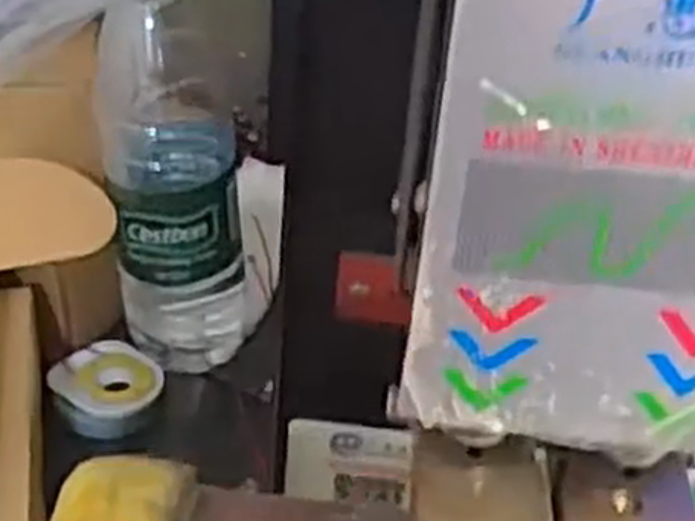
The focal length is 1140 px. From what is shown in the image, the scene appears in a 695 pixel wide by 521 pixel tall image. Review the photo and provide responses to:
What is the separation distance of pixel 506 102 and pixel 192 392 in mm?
411

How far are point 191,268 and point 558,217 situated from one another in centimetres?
35.8

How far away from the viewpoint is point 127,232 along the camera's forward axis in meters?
0.534

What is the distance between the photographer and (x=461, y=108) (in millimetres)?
196

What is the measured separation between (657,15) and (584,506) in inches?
4.35

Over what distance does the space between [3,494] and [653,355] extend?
279mm

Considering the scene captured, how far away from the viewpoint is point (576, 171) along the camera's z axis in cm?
20.1

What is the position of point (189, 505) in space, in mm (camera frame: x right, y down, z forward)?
(-50, 78, 358)

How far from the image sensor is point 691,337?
0.219m

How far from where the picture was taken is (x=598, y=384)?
8.92 inches

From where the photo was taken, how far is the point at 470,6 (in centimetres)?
18.5

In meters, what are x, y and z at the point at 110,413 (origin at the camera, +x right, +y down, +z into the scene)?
(-0.115, 0.074, 0.539)

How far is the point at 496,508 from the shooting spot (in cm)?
24.4

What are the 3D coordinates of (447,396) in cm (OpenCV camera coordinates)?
(1.9, 2.7, 23.1)

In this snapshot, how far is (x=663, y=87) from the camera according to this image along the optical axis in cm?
19.1

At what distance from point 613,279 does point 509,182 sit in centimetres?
2.7

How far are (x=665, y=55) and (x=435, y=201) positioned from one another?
0.044 metres

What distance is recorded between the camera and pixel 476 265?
213 mm
